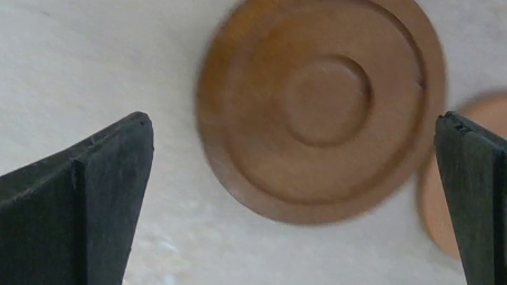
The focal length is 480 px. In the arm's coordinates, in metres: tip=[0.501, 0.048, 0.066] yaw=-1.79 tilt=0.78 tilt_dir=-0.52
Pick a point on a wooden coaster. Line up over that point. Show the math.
Wooden coaster: at (323, 80)
Spot straight below the gripper: (260, 91)
Offset right in the picture ≈ 0.027 m
Offset up in the picture ≈ 0.003 m
Picture right, in the arm's axes = (cos(yaw), sin(yaw)) = (cos(-1.79), sin(-1.79)) = (-0.217, -0.976)
Picture up, in the arm's axes = (-sin(yaw), cos(yaw)) = (0.976, -0.217)
Move = offset right × picture right + offset up × picture up = 0.027 × (-0.217, -0.976) + 0.003 × (0.976, -0.217) = (-0.003, -0.027) m
Goal = tip + move = (0.501, 0.048) + (-0.003, -0.027) = (0.498, 0.021) m
Length of the move = √((-0.003)² + (-0.027)²) = 0.027 m
Lined up before moving (within 0.02 m)? 0.027 ≥ 0.02, so no
